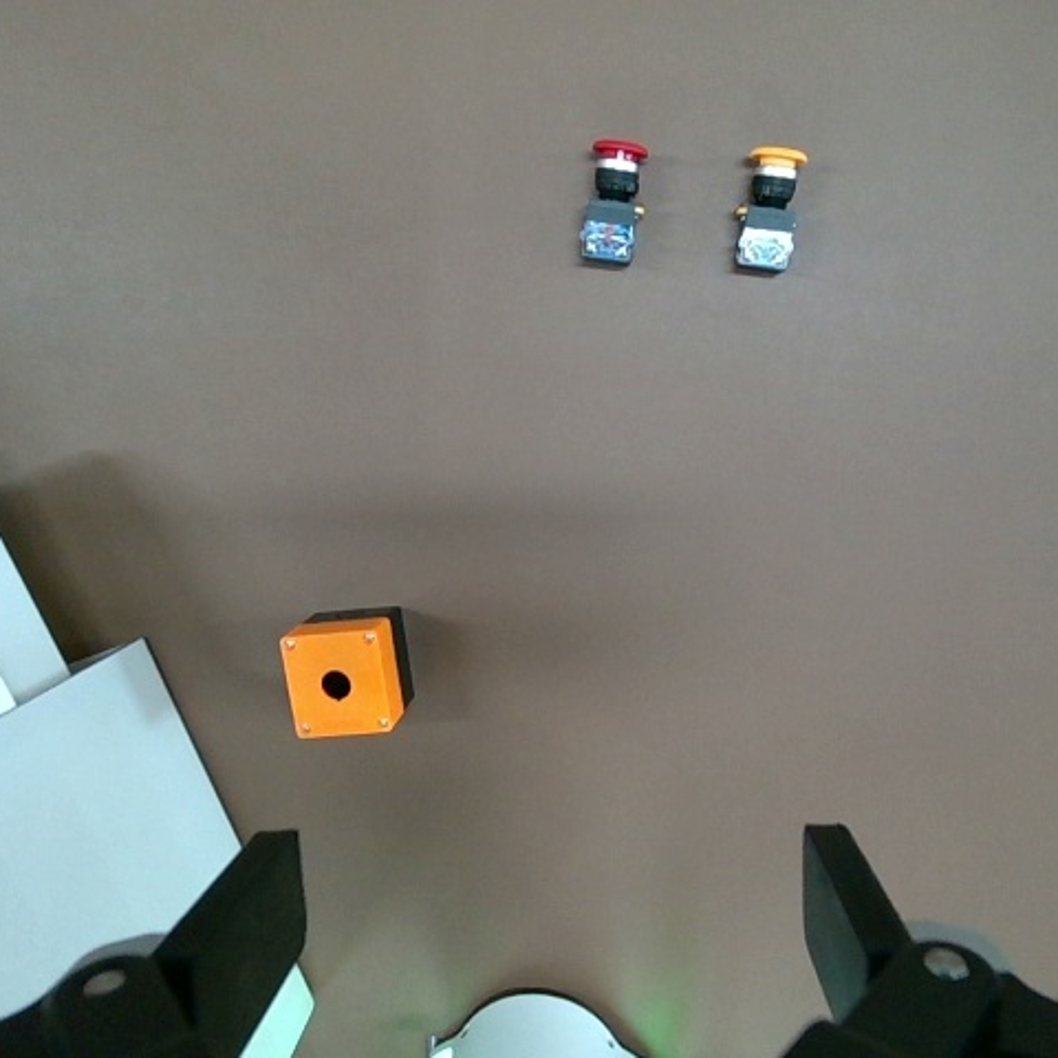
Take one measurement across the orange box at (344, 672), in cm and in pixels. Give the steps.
Physical size ≈ 8.6 cm
Edges: (287, 677), (408, 668)
Size in the image = √((408 − 287)² + (677 − 668)²) = 121 px
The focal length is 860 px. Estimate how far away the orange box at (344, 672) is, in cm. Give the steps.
Depth = focal length × physical size ÷ size in the image = 860 × 8.6 ÷ 121 = 61.1 cm
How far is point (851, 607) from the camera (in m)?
0.646
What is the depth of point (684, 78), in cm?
57.9
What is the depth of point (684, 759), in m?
0.677
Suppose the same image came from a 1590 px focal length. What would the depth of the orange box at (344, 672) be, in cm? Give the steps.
Depth = focal length × physical size ÷ size in the image = 1590 × 8.6 ÷ 121 = 113.0 cm
